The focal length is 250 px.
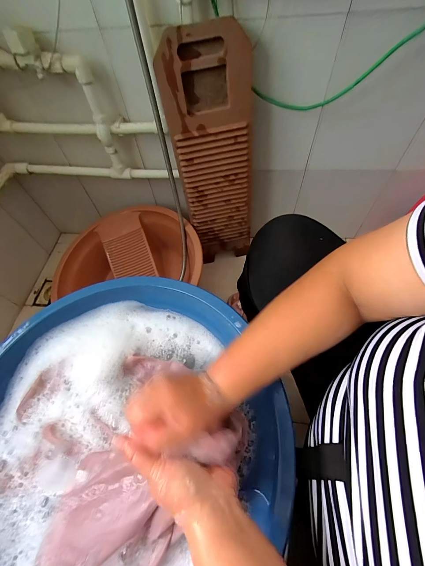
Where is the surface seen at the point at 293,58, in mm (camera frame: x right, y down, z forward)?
(173, -477, 532)

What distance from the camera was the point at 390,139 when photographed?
2.074ft

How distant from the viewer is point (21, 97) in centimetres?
68.5

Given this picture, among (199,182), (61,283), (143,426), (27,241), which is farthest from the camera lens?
(27,241)

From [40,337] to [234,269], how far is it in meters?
0.670

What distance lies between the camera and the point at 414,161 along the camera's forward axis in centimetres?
69.2

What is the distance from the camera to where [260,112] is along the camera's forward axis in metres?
0.593

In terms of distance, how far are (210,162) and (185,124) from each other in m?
0.108

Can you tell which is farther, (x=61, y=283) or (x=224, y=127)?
(x=61, y=283)

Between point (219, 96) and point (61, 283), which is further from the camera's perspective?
point (61, 283)

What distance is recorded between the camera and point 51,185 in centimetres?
91.5

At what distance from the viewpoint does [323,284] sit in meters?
0.276

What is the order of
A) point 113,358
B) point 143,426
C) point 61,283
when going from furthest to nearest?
point 61,283
point 113,358
point 143,426

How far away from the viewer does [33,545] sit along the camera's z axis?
0.329 metres

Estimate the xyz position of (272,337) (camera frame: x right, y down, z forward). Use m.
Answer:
(0.067, 0.061, 0.280)

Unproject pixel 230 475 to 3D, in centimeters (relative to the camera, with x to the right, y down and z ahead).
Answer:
(1.9, 19.6, 25.4)

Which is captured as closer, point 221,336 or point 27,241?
point 221,336

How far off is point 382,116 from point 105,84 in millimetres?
658

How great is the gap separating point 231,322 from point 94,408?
26.1 centimetres

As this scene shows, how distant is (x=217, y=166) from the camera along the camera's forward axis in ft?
2.202

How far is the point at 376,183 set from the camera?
2.485 ft

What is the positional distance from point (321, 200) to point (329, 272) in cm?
71.2

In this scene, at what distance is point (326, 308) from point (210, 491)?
0.690 ft
